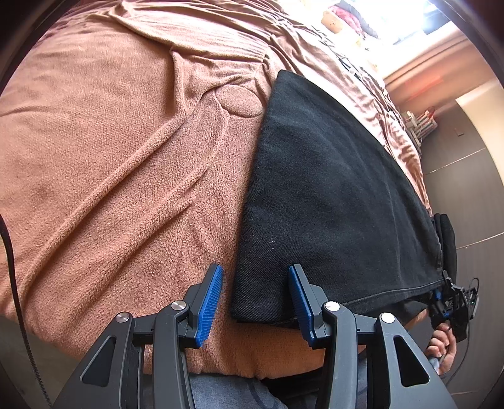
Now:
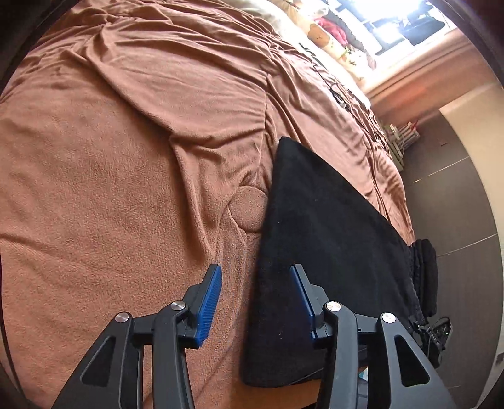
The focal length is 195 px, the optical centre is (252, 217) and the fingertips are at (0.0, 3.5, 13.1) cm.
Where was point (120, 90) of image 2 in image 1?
[134, 28]
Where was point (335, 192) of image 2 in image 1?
[340, 120]
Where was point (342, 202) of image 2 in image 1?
[347, 130]
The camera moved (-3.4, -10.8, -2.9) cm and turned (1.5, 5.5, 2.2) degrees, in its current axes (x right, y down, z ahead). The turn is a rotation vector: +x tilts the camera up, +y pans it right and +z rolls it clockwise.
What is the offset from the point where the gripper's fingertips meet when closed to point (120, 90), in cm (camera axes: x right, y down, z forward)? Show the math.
In image 1: (134, 28)
Lens distortion: too large to triangulate
Depth: about 14.3 cm
Right of the camera: about -14.8 cm
Down from the camera: about -14.3 cm
From the fingertips = (right, down, depth) - fingertips = (-14.8, -14.3, 14.3) - (0.0, 3.5, 13.1) = (-14.8, -17.8, 1.2) cm
Between the fingers? no
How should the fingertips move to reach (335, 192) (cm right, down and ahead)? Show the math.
In image 1: (340, 120)
Lens distortion: too large to triangulate
Depth: about 28.2 cm
Right of the camera: about 12.9 cm
Down from the camera: about -4.0 cm
From the fingertips = (right, down, depth) - fingertips = (12.9, -4.0, 28.2) - (0.0, 3.5, 13.1) = (12.9, -7.5, 15.1) cm
Between the fingers? no
